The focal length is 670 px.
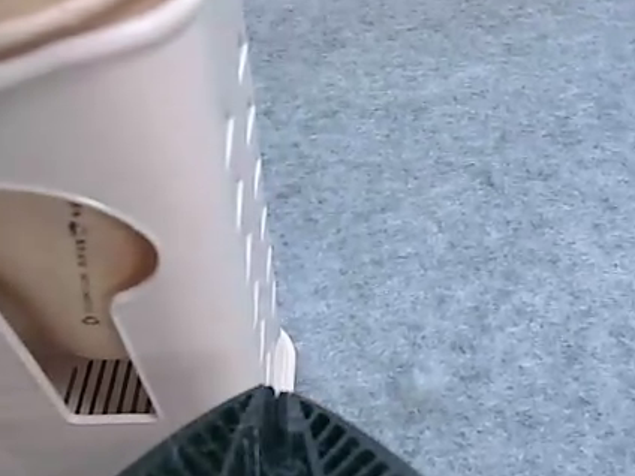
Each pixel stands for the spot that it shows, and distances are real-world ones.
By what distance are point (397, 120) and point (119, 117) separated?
0.25 meters

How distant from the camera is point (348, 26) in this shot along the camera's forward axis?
1.305 feet

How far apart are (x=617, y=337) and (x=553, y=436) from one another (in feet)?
0.16

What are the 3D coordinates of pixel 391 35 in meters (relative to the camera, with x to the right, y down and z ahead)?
(0.042, -0.114, 0.389)

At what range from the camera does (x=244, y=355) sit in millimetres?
154

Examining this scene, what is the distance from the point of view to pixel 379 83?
1.168ft

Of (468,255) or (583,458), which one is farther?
(468,255)

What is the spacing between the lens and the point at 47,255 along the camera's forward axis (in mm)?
125

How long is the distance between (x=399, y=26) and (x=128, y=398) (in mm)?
297

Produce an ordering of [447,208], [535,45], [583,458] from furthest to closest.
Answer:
[535,45] → [447,208] → [583,458]

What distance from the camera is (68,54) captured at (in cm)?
8.8

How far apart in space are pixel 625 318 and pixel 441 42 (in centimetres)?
19.9

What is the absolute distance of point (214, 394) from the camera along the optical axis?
0.16 metres

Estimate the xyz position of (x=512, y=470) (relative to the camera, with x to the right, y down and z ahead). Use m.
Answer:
(0.060, 0.072, 0.204)

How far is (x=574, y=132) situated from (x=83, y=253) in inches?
10.24

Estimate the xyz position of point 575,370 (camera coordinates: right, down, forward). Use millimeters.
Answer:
(88, 45, 228)

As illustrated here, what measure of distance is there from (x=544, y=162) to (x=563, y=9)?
141mm

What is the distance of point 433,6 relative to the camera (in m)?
0.41

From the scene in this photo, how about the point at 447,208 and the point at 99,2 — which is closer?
the point at 99,2

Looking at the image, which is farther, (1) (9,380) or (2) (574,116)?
(2) (574,116)

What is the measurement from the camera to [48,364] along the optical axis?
15.2 cm

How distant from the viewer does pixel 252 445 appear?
0.368ft

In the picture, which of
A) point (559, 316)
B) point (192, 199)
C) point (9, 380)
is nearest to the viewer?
point (192, 199)
